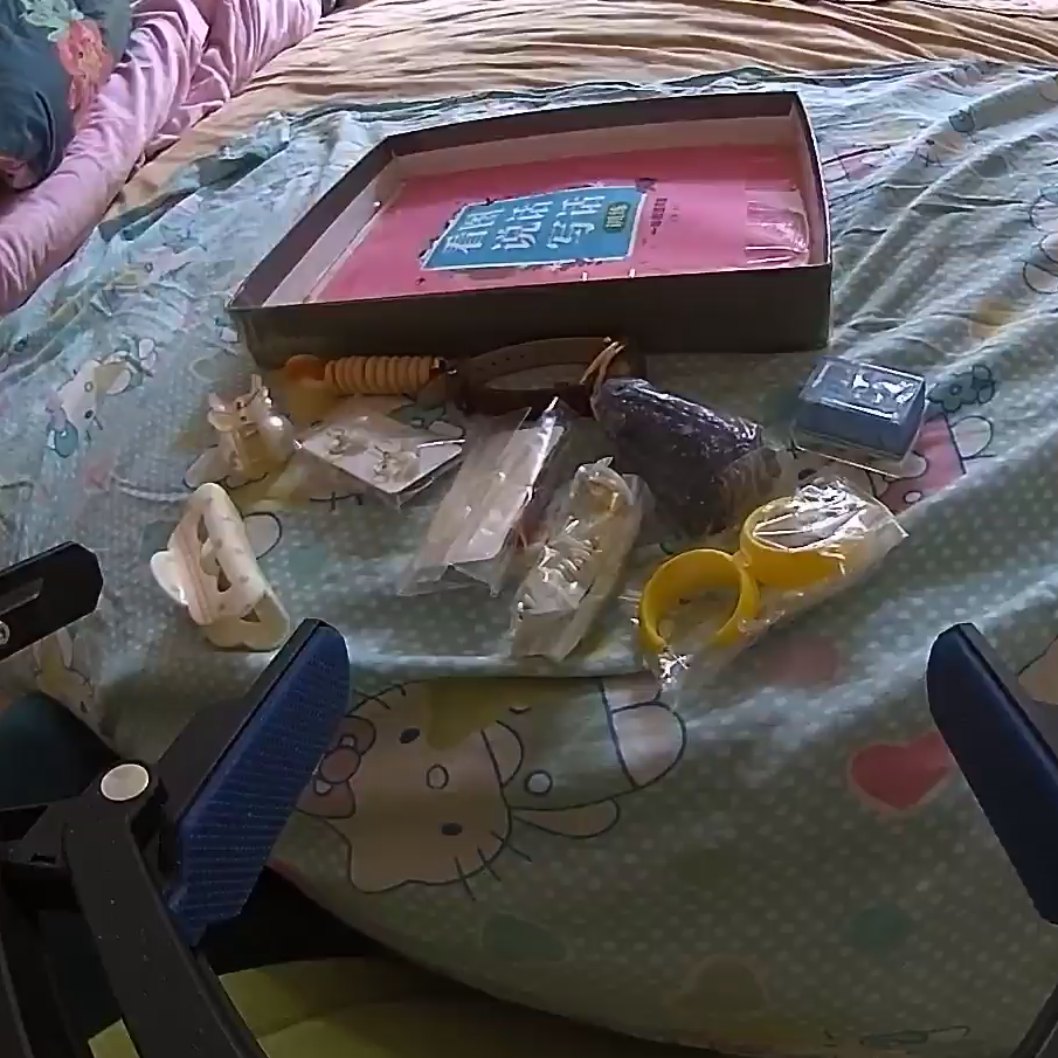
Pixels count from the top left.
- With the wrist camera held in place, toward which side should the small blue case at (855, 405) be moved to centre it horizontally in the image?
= left
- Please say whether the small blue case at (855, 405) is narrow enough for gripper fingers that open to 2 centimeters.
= nope
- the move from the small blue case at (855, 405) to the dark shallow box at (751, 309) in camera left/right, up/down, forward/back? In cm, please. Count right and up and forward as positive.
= [-2.9, +4.1, +5.0]
